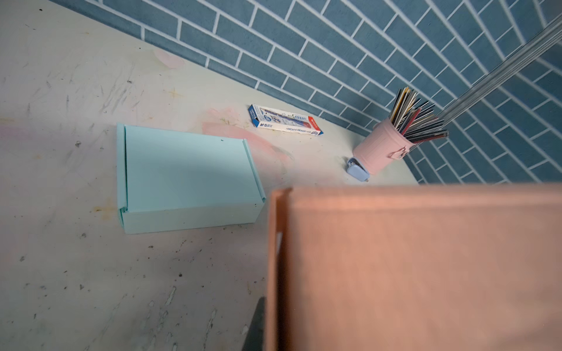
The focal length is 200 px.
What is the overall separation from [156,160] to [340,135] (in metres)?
0.511

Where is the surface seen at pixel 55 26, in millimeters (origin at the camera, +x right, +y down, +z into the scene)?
(-325, -232, 295)

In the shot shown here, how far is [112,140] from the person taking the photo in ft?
0.809

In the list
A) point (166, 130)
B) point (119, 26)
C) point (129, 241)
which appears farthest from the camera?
point (119, 26)

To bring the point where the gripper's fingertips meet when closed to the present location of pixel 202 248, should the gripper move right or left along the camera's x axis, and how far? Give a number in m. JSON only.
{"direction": "left", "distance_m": 0.082}

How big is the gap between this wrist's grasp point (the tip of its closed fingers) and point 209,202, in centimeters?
14.7

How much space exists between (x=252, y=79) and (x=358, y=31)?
0.266 m

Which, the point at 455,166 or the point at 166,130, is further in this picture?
the point at 455,166

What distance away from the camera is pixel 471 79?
61.2cm

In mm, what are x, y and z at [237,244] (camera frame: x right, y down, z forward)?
(-46, 64, 254)

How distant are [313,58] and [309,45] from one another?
0.031m

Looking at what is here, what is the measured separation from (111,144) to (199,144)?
0.346 ft

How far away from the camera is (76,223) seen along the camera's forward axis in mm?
188

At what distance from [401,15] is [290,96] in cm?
28.8

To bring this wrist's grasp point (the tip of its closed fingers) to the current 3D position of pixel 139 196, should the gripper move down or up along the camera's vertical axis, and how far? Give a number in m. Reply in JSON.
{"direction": "up", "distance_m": 0.046}

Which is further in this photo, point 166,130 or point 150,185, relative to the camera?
point 166,130

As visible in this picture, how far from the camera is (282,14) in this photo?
40.5 centimetres

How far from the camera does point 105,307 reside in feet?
0.552

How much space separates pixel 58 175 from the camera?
20.1 centimetres

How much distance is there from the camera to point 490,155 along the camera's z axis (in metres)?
0.600

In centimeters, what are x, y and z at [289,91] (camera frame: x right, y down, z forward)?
(4.4, -25.8, 54.3)

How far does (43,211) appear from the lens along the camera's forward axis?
181 millimetres

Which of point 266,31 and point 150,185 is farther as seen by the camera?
point 266,31

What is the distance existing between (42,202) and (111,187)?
0.172ft

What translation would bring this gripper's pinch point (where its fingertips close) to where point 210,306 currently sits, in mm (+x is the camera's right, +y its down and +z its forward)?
(-65, 60, 111)

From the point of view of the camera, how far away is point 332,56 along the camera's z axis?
19.15 inches

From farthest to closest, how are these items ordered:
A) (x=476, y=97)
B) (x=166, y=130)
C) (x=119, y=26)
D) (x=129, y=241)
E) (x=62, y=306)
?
(x=476, y=97) > (x=119, y=26) > (x=166, y=130) > (x=129, y=241) > (x=62, y=306)
